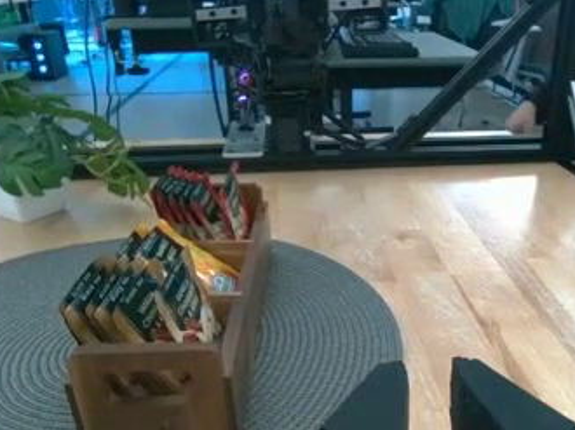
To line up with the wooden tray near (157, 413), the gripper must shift left.
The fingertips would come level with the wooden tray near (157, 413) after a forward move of 14.1 centimetres.
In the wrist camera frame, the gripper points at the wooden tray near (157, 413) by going down.
